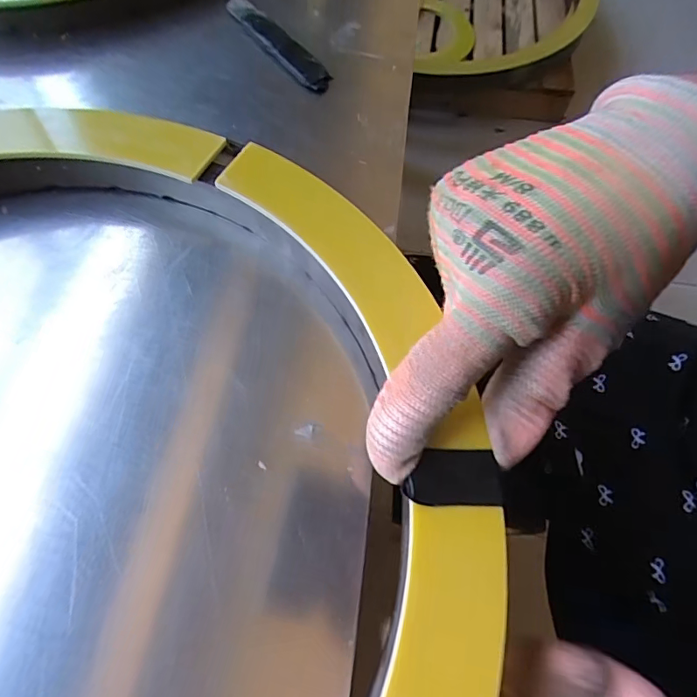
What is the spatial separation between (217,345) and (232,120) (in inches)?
5.49

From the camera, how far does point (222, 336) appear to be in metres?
0.211

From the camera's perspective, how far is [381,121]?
273mm

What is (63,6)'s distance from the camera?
0.980ft

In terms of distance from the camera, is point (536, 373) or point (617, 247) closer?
point (617, 247)

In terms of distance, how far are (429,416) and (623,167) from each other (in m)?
0.096

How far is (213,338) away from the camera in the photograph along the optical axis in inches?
8.26

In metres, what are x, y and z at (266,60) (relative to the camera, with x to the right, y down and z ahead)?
(-0.050, -0.174, 0.294)

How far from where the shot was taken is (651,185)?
14.9cm

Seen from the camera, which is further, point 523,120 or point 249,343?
point 523,120

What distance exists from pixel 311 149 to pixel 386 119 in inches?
1.83

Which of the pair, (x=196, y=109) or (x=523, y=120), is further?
(x=523, y=120)

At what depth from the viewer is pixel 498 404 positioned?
0.554 ft

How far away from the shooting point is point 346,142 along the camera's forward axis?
0.877ft

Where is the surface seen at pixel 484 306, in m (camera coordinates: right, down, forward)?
(0.040, -0.012, 0.144)

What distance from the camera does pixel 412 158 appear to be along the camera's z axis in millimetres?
1337

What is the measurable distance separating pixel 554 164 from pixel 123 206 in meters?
0.203

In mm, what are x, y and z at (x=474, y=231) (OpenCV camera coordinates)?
(39, -36, 151)

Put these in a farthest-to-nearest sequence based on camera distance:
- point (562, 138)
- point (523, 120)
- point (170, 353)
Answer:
point (523, 120) > point (170, 353) > point (562, 138)

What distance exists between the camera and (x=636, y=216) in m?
0.144

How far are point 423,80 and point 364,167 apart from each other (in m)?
1.204

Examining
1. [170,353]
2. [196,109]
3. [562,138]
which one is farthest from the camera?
[196,109]
